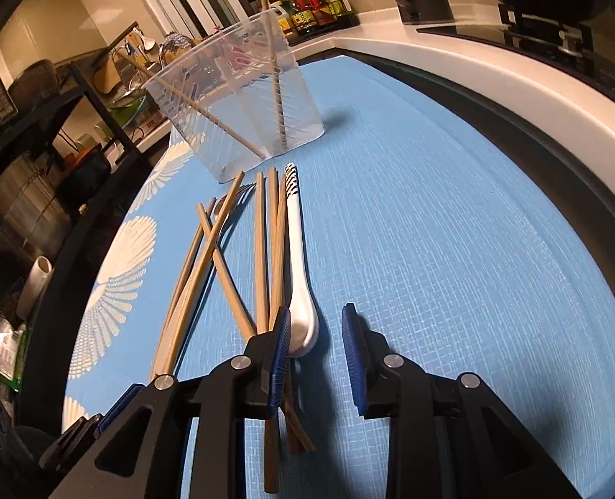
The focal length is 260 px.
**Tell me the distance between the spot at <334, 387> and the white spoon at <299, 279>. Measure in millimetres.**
approximately 64 mm

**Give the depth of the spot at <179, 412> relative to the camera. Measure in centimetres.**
approximately 6.2 cm

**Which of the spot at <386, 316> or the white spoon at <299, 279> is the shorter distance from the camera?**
the spot at <386, 316>

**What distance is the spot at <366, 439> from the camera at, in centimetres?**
approximately 8.6 cm

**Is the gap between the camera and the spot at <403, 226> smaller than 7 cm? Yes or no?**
no

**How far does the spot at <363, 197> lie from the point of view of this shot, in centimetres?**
approximately 17.5 cm

